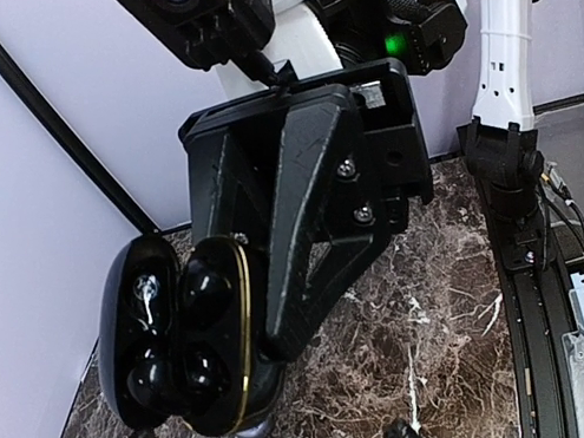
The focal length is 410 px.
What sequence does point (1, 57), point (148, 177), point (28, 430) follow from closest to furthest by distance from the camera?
point (28, 430), point (1, 57), point (148, 177)

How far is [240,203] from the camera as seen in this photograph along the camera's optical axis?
0.140 meters

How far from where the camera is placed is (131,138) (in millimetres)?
780

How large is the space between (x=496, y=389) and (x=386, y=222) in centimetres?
32.5

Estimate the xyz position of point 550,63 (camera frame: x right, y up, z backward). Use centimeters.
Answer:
(43.6, 26.0, -55.0)

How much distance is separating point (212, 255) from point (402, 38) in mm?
181

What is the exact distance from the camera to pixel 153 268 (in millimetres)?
105

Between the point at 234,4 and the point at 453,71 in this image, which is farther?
the point at 453,71

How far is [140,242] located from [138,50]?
0.647 m

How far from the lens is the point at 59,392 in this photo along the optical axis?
24.44 inches

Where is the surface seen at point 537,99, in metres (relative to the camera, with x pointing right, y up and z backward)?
(0.432, 0.209, -0.602)

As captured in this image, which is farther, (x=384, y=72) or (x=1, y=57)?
(x=1, y=57)

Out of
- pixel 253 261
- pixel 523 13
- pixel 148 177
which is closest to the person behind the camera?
pixel 253 261

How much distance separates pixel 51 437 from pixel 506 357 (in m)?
0.739

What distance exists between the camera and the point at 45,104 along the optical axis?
0.721 metres

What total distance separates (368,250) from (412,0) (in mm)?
162

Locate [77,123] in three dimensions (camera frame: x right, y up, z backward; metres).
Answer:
(-0.458, 0.209, -0.768)

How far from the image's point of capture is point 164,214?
3.067 ft

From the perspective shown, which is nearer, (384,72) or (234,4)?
(234,4)

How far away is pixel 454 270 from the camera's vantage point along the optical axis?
485 millimetres

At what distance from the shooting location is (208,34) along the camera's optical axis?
116 mm

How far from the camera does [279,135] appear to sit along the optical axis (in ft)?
0.478

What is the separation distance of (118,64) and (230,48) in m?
0.652
